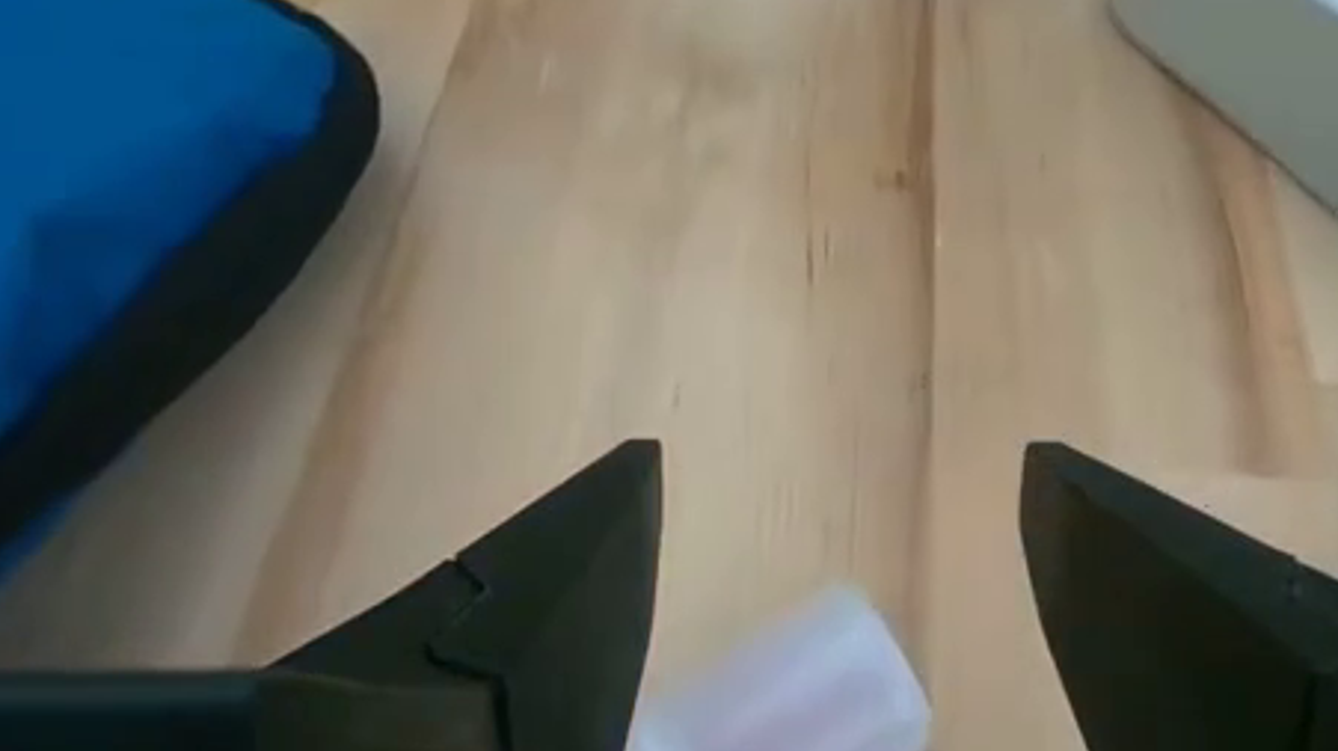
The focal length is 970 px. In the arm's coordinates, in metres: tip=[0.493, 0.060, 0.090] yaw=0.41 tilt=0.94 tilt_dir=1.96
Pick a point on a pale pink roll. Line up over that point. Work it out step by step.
Pale pink roll: at (784, 707)
Where the gripper would land: (821, 636)
Offset right in the image ≈ -0.006 m
Offset up in the image ≈ -0.012 m
Image right, in the arm's axes = (cos(yaw), sin(yaw)) = (cos(0.41), sin(0.41)) = (0.917, 0.399)
Image up, in the arm's axes = (-sin(yaw), cos(yaw)) = (-0.399, 0.917)
Move = offset right * image right + offset up * image up = -0.006 * (0.917, 0.399) + (-0.012) * (-0.399, 0.917) = (-0.001, -0.013) m
New position = tip + move = (0.493, 0.060) + (-0.001, -0.013) = (0.492, 0.047) m
Distance to move = sqrt((-0.001)^2 + (-0.013)^2) = 0.013 m
Lined up to begin with (within 0.02 m)? 0.013 < 0.02, so yes
